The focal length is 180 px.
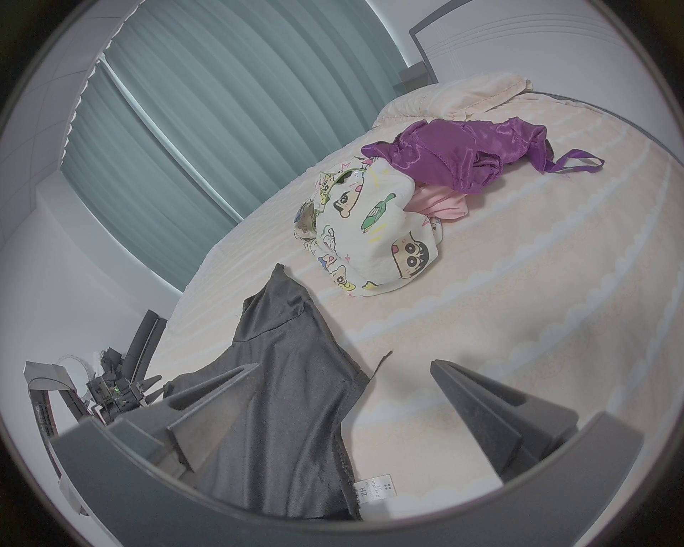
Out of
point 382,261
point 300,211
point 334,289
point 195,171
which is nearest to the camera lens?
point 382,261

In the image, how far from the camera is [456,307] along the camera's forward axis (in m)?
0.148

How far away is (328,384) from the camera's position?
158 mm

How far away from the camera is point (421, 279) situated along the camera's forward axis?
18.6cm

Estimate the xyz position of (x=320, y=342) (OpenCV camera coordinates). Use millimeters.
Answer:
(-23, 72, 187)

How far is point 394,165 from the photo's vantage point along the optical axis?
0.181m

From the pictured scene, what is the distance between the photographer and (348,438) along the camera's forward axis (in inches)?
4.92

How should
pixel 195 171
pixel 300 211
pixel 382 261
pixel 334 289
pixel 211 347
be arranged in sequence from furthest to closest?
pixel 195 171 > pixel 211 347 > pixel 300 211 > pixel 334 289 > pixel 382 261

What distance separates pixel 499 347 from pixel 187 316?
93.7 cm

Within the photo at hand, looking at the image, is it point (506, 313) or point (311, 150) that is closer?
point (506, 313)

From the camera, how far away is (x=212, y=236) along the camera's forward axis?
5.221 ft

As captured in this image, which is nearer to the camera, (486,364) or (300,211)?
(486,364)

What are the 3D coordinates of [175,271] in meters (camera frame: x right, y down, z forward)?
(-2.057, -0.026, 1.797)

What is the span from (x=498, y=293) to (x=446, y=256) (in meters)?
0.068

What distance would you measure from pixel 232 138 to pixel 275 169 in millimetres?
417

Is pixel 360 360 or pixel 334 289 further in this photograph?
pixel 334 289

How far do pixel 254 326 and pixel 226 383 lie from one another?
0.235 m

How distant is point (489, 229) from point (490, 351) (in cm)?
13.5

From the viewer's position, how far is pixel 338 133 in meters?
1.165

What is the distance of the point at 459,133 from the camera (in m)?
0.159

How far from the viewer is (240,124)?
3.288ft

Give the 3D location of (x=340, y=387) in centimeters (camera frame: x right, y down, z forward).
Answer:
(-0.1, 10.2, 14.9)

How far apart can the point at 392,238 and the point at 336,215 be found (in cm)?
9.6
